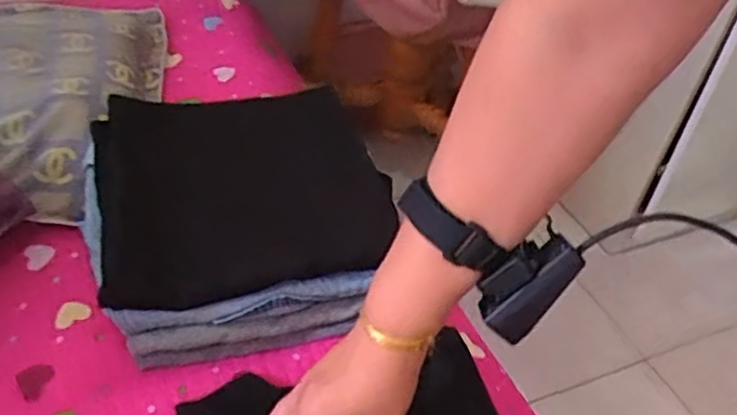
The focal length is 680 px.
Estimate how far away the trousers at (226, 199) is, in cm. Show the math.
Edges: (96, 199), (392, 199)
True span ~ 27.3 cm
Apparent span = 392 - 96 = 296 px
Distance = focal length * true span / apparent span = 680 * 27.3 / 296 = 62.7 cm
